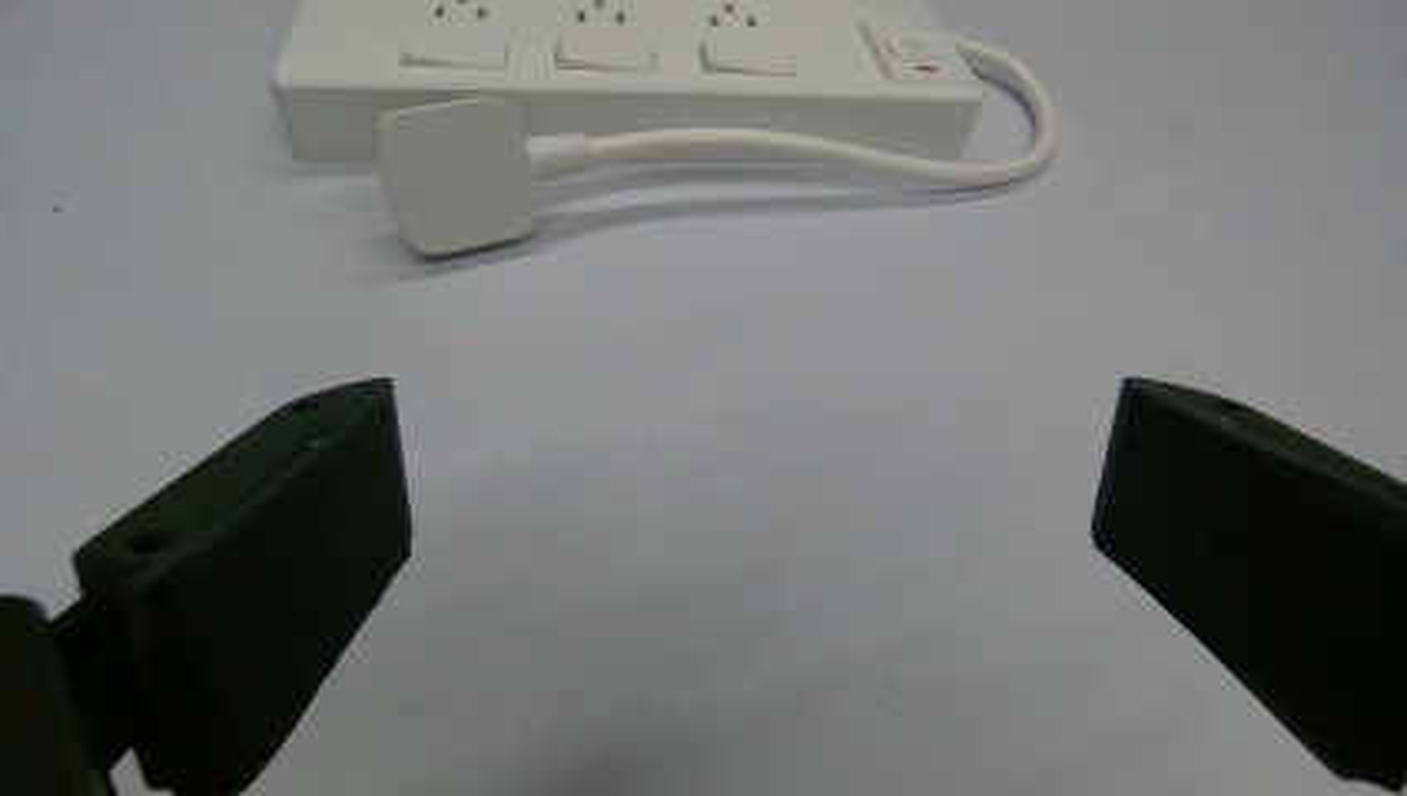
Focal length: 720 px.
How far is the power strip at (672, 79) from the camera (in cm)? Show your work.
Actual size ≈ 20.8 cm
Edge pixels: (273, 79), (973, 79)
Apparent size = 973 - 273 = 700 px
Distance from the camera = focal length × actual size / apparent size = 720 × 20.8 / 700 = 21.4 cm
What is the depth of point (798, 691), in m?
0.136
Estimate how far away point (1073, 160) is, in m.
0.252
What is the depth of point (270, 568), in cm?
6.6
